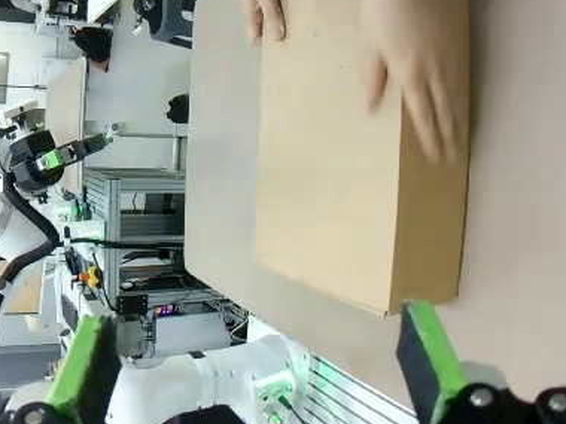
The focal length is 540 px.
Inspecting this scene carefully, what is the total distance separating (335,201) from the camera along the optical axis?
1.799 feet

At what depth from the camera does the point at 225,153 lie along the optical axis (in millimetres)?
975

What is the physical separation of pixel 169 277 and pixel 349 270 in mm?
2290

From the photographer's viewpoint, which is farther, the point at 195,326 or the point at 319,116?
the point at 195,326

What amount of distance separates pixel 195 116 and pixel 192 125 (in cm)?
2.2

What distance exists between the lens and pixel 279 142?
0.638 meters

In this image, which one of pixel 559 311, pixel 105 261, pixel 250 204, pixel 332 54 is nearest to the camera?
pixel 559 311

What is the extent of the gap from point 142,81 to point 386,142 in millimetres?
3638

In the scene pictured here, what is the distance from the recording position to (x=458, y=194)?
0.516 m

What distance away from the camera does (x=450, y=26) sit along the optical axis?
465 mm

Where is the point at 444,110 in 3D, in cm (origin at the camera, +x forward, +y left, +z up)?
(46.8, -14.8, 8.9)

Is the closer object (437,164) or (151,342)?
(437,164)

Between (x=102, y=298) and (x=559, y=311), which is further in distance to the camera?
(x=102, y=298)

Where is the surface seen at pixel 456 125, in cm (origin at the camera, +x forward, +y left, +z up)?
(48.8, -16.5, 7.9)

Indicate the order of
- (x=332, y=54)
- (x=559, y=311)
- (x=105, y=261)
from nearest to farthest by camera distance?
(x=559, y=311), (x=332, y=54), (x=105, y=261)

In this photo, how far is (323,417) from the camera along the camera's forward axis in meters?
0.974

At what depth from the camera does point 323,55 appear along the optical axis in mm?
554

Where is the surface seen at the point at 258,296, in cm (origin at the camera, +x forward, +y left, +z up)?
(89.3, 4.0, -14.2)

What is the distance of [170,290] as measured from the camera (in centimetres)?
250.5

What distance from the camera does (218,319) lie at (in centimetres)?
265.9

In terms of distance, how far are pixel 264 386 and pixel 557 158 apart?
73.5cm

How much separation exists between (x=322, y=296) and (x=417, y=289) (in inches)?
10.07

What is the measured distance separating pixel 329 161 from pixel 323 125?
1.56 inches
